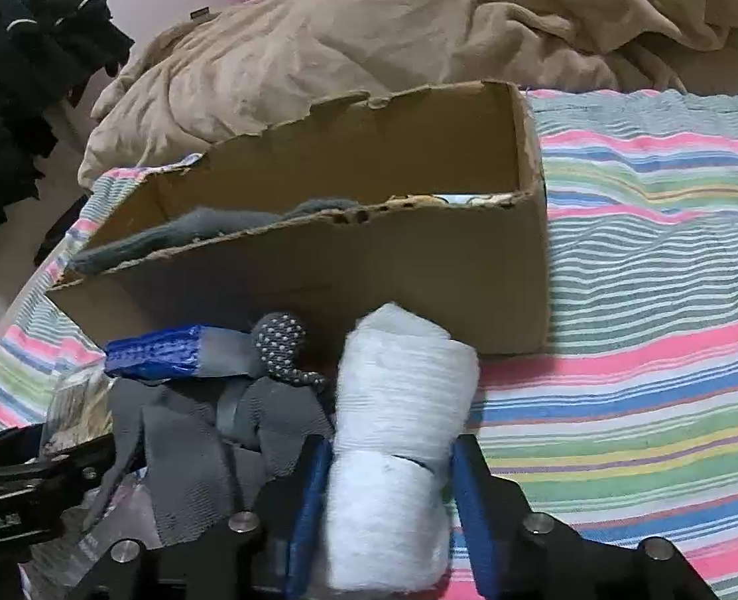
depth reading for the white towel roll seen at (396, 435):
4.2 in
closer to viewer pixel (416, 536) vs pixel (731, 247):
Pixel (416, 536)
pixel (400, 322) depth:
5.0 in
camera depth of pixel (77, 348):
9.9 in
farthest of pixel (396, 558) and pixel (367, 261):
Pixel (367, 261)
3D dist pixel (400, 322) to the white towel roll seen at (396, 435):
1.4 in
